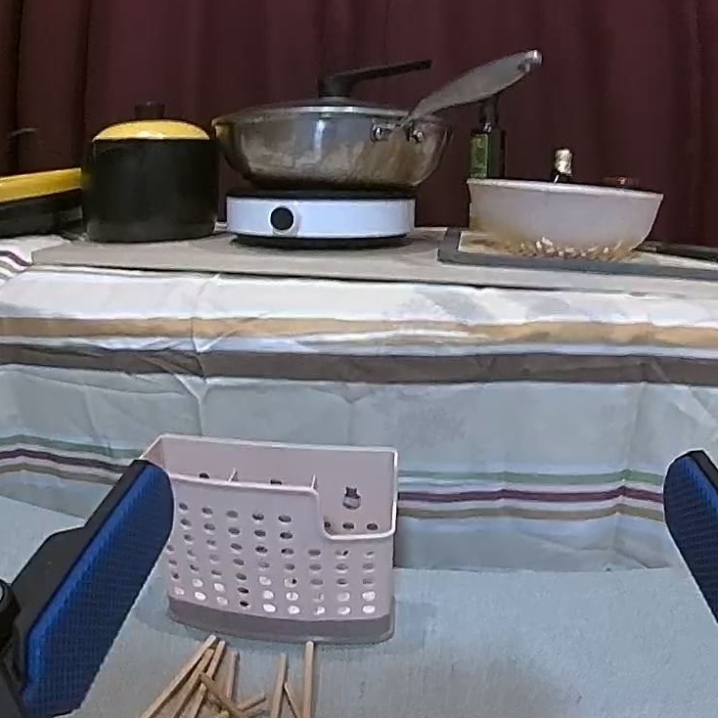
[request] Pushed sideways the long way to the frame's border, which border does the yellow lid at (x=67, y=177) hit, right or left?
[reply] Right.
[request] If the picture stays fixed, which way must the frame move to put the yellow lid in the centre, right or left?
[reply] Left.
